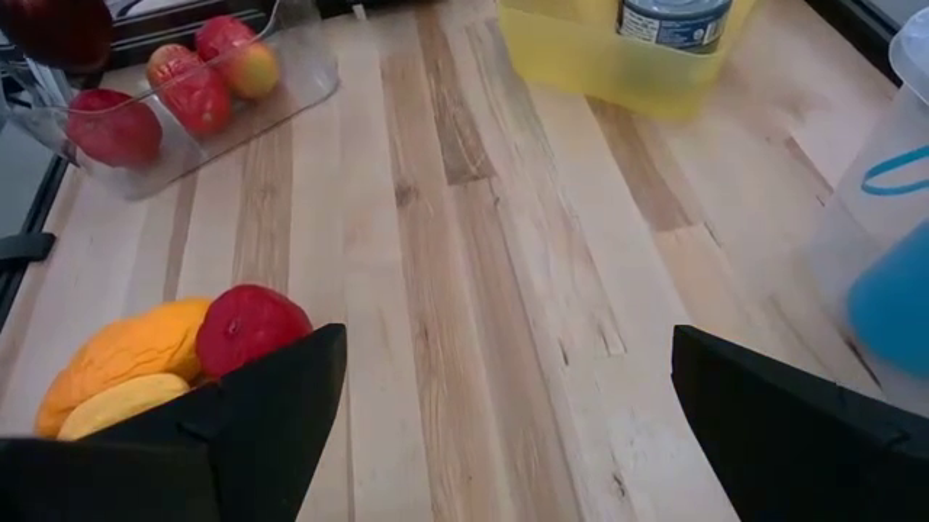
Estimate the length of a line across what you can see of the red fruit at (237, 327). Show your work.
Real size ≈ 6.0 cm
Edges: (196, 346), (292, 302)
Size in pixels = sqrt((292 - 196)^2 + (346 - 302)^2) = 106 px
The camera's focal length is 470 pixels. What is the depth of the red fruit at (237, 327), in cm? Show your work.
Depth = focal length * real size / size in pixels = 470 * 6.0 / 106 = 26.6 cm
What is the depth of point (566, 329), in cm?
30.2
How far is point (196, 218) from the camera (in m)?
0.400
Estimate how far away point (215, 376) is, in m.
0.271
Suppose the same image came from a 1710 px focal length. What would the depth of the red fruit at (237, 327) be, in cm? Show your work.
Depth = focal length * real size / size in pixels = 1710 * 6.0 / 106 = 96.8 cm
